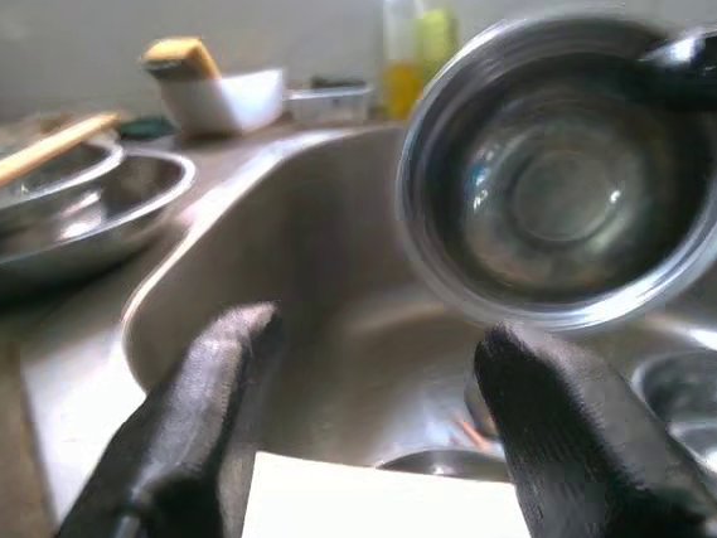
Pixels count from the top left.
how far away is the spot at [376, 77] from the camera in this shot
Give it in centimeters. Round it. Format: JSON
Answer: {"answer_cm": 57}
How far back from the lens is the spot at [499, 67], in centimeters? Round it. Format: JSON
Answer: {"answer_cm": 27}
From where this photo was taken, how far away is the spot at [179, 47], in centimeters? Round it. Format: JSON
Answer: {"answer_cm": 47}
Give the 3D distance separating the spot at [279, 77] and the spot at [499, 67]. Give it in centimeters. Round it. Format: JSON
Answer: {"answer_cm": 31}
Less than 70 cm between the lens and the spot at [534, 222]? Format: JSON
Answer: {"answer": true}
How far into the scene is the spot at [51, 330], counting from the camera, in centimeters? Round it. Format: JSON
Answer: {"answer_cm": 19}
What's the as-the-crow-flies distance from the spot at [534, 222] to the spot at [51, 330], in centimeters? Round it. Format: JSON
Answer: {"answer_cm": 24}
